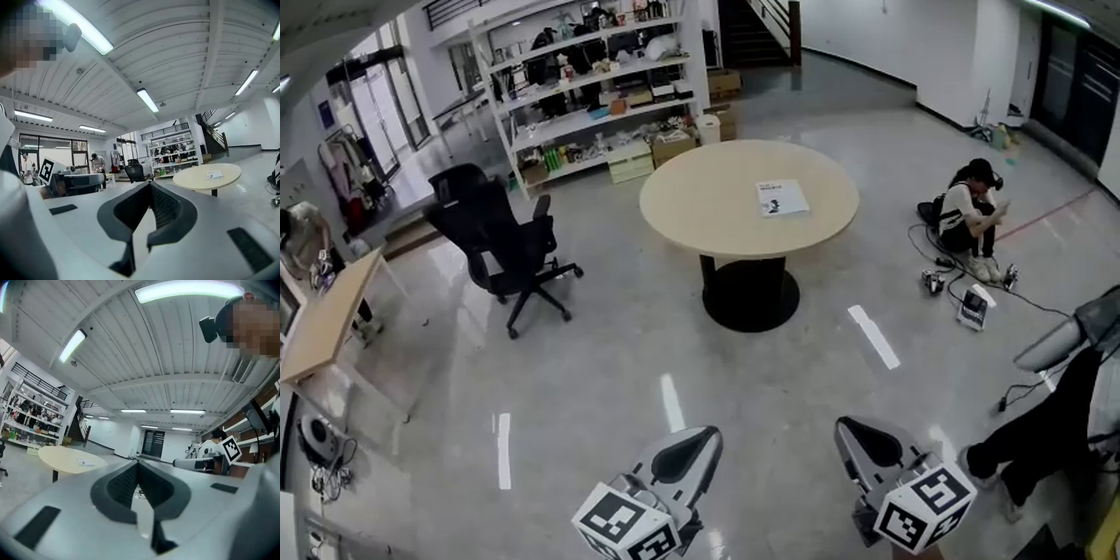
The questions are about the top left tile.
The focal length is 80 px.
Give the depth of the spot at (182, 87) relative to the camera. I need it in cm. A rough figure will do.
~201 centimeters

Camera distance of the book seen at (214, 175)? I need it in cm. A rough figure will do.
~72 centimeters

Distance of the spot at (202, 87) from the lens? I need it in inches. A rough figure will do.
~71 inches

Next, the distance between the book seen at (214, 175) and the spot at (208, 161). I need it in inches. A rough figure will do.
~127 inches

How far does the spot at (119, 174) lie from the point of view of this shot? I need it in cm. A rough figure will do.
~476 centimeters

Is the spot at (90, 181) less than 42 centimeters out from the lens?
yes

